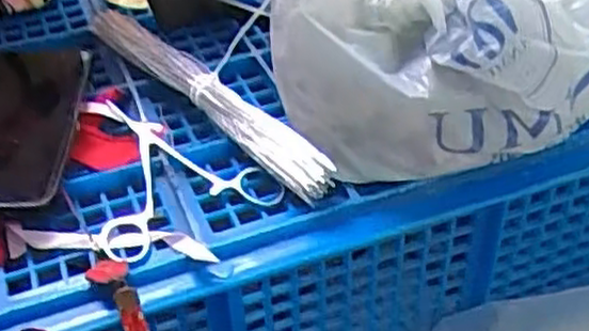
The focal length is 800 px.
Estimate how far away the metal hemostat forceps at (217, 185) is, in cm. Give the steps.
Edge pixels: (83, 108), (280, 202)
True span ≈ 13.6 cm
Apparent span = √((280 - 83)² + (202 - 108)²) = 218 px
Distance = focal length × true span / apparent span = 800 × 13.6 / 218 = 49.9 cm
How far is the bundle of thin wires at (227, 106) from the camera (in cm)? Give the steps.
Edge pixels: (103, 10), (328, 190)
True span ≈ 19.4 cm
Apparent span = √((328 - 103)² + (190 - 10)²) = 288 px
Distance = focal length × true span / apparent span = 800 × 19.4 / 288 = 53.9 cm
